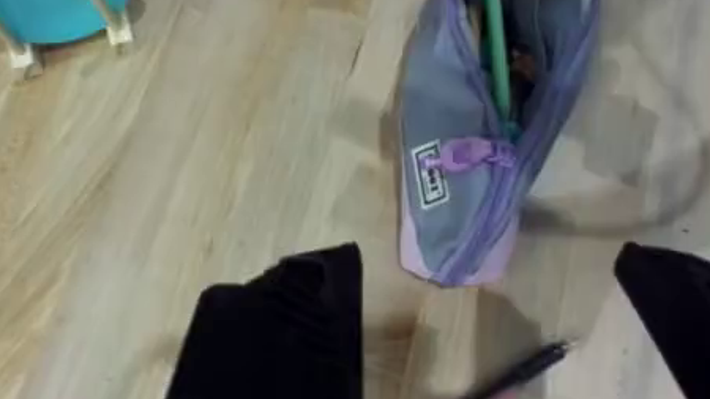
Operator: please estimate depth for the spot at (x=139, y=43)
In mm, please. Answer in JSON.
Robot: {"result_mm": 425}
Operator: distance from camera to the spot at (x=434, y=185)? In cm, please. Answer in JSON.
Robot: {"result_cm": 34.4}
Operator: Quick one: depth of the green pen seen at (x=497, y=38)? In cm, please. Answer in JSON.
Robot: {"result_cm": 38.7}
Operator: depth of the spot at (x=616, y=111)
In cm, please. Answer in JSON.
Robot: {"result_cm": 42.6}
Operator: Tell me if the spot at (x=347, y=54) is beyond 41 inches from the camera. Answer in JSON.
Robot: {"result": false}
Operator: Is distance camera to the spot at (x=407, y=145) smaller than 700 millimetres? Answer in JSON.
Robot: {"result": true}
